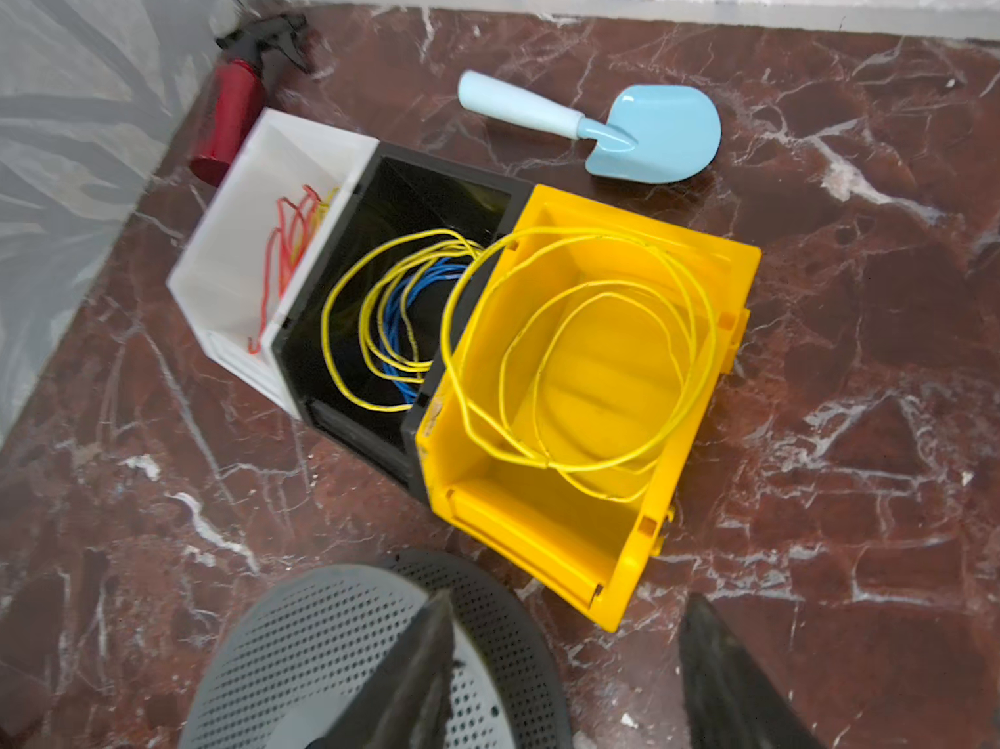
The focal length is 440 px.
### Approaching the grey perforated plastic spool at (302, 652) to sweep it over to the light blue shovel: come at it from the right or left, in camera terms?
Left

### On which side of the light blue shovel, right or left as the camera sees it, should a brace go so it doesn't tip when the gripper pulls it sideways?
Left

### In a y-up frame laid over the photo, is the y component of the offset vector from the light blue shovel toward the grey perforated plastic spool negative or positive?
Negative

### Starting from the centre of the picture, which direction leads away from the grey perforated plastic spool, right or left?
Right

